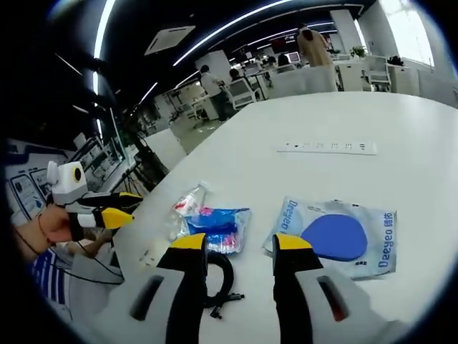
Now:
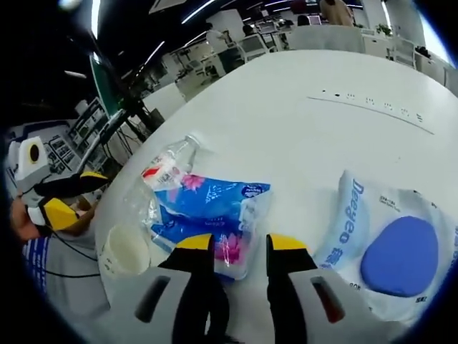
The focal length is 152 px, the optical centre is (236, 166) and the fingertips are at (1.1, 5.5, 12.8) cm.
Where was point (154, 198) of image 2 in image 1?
[184, 220]
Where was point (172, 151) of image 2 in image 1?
[192, 193]
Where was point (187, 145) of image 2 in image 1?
[199, 189]
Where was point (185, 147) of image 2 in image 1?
[198, 190]
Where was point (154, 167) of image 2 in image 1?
[182, 202]
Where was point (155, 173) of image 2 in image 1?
[184, 206]
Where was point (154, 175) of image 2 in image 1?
[183, 207]
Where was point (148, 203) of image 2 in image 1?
[180, 223]
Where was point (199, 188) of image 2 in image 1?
[210, 215]
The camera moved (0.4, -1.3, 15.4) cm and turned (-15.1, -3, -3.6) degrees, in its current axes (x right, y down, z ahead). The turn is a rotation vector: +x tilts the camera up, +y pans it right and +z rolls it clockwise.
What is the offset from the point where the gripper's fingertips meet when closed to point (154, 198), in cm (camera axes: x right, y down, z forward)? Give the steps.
In image 1: (184, 220)
Lens distortion: noticeable, but triangulation still works here
Corrected for the turn = (184, 220) rotated by (15.1, 3, 3.6) degrees = (193, 175)
Shift in x = 193 - 154 = 39 px
Pixels from centre = 193 - 236 = -43 px
Depth = (focal length × move right - pixels from centre × move ahead) / shift = (152 × 0.4 - (-43) × 15.4) / 39 = (60.8 - (-662.2)) / 39 = 723 / 39 = 18.5 cm
Right of the camera ≈ -11.4 cm
Down from the camera ≈ 4.4 cm
From the fingertips = (right, down, depth) - fingertips = (-11.4, 4.4, 18.5) - (1.1, 5.5, 12.8) = (-12.5, -1.1, 5.7) cm
Between the fingers? no
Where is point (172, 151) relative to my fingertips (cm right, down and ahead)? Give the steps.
In image 1: (192, 193)
Lens distortion: small
Corrected for the turn = (192, 193) rotated by (15.1, 3, 3.6) degrees = (201, 150)
Shift in x = 201 - 172 = 29 px
Pixels from centre = 201 - 236 = -35 px
Depth = (focal length × move right - pixels from centre × move ahead) / shift = (152 × 0.4 - (-35) × 15.4) / 29 = (60.8 - (-539)) / 29 = 599.8 / 29 = 20.7 cm
Right of the camera ≈ -9.5 cm
Down from the camera ≈ -2.2 cm
From the fingertips = (right, down, depth) - fingertips = (-9.5, -2.2, 20.7) - (1.1, 5.5, 12.8) = (-10.6, -7.7, 7.9) cm
Between the fingers? no
